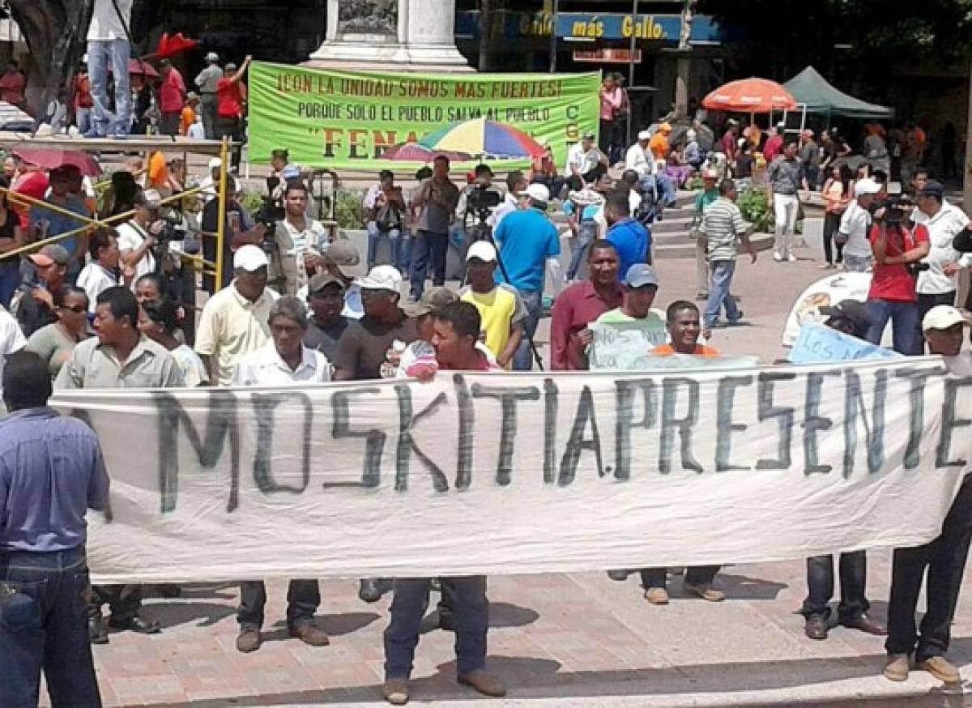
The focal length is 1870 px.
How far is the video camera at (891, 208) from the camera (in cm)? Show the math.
Edge pixels: (870, 211), (912, 211)
Real span ≈ 32.2 cm
Span in the image = 912 - 870 = 42 px
Distance from the camera = focal length × real span / span in the image = 1870 × 32.2 / 42 = 1433.7 cm
